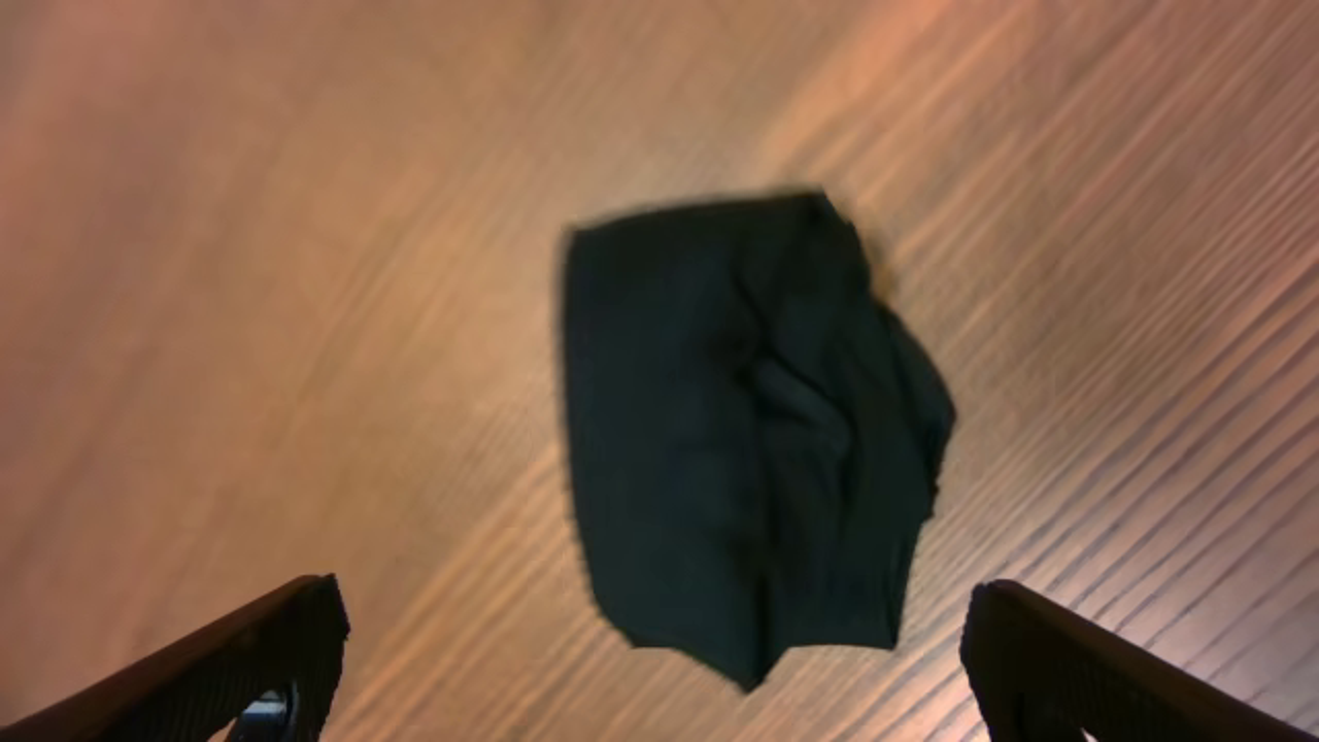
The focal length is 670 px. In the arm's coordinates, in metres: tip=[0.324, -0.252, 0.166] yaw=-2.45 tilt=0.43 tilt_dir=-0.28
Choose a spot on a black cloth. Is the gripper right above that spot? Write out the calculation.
Black cloth: pixel (763, 409)
Going straight down, the gripper lands at: (769, 425)
Gap right in the image ≈ -0.003 m
Gap up in the image ≈ 0.006 m
Image right, in the arm's axes = (cos(yaw), sin(yaw)) = (cos(-2.45), sin(-2.45)) = (-0.770, -0.638)
Image up, in the arm's axes = (-sin(yaw), cos(yaw)) = (0.638, -0.770)
Move = gap right * image right + gap up * image up = -0.003 * (-0.770, -0.638) + 0.006 * (0.638, -0.770) = (0.006, -0.003) m
Goal = tip + move = (0.324, -0.252) + (0.006, -0.003) = (0.330, -0.255) m
Length of the move = sqrt(0.006^2 + (-0.003)^2) = 0.007 m
Lined up (within 0.02 m)? 0.007 < 0.02, so yes
